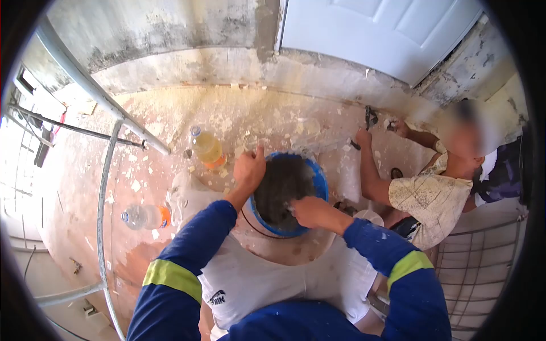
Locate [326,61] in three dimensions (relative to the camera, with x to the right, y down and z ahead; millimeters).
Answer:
(298, -520, 715)

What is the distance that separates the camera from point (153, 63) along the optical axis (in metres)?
0.692

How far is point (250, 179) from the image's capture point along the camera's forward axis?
420mm

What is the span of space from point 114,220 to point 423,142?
1661 mm

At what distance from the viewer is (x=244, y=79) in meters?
0.876

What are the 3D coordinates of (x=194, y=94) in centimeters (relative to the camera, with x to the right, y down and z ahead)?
(-42.6, -42.4, 90.8)

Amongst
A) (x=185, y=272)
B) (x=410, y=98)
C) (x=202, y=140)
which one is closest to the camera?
(x=185, y=272)

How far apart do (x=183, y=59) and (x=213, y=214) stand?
82.0cm

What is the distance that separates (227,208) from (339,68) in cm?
82.7

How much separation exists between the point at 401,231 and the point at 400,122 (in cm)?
46.3

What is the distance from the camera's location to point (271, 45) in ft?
2.115

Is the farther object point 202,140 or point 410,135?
point 410,135

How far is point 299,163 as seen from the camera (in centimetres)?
65.8

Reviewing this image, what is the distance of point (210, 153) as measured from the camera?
0.572m

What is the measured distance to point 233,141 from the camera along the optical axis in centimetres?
85.1

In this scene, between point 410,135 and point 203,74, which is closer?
point 410,135

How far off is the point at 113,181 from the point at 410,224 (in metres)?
1.434

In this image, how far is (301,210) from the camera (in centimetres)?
45.2

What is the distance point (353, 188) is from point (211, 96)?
0.924 m

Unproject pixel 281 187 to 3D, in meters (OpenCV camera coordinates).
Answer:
(0.057, 0.084, 0.681)

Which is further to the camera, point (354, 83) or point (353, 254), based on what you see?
point (354, 83)

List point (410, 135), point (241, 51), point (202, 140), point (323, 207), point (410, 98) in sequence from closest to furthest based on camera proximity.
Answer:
point (323, 207) < point (202, 140) < point (410, 135) < point (241, 51) < point (410, 98)

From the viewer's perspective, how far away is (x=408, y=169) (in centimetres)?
88.2
